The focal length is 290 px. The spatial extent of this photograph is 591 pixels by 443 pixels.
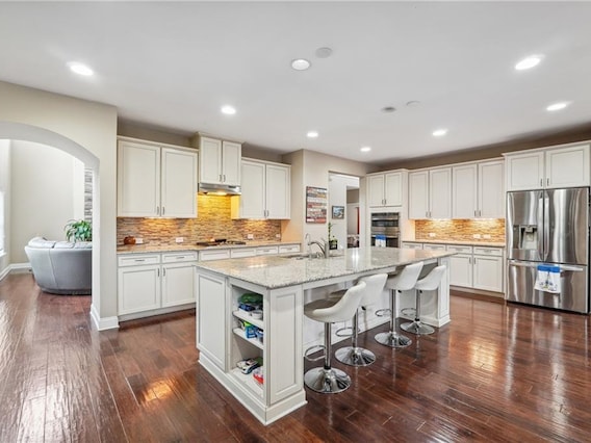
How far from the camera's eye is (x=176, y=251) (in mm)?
4268

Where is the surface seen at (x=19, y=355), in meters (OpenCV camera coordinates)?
(-2.75, 1.33, 2.89)

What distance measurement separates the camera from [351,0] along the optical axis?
1.89m

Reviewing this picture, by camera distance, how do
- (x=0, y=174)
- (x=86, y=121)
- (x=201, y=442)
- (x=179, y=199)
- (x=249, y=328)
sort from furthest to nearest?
(x=0, y=174)
(x=179, y=199)
(x=86, y=121)
(x=249, y=328)
(x=201, y=442)

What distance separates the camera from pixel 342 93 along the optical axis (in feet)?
10.8

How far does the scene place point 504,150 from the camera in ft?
18.2

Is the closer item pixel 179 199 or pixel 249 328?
pixel 249 328

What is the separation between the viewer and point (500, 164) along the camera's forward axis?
5293 mm

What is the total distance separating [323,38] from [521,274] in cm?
480

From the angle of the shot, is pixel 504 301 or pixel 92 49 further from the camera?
pixel 504 301

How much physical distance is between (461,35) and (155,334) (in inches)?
166

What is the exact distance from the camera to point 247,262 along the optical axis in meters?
2.94

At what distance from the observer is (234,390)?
7.51ft

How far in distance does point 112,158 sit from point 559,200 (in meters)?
6.31

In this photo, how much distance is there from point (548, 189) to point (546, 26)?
3.35m

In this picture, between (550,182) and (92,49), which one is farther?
(550,182)

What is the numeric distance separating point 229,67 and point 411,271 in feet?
8.80

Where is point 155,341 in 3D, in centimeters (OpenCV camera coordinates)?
(-157, 135, 329)

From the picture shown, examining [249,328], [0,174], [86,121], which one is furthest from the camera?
[0,174]

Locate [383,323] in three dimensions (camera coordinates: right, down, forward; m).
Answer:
(1.14, 1.34, 3.86)

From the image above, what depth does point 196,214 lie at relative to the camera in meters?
4.74

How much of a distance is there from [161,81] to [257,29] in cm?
136

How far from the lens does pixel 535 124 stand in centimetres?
435
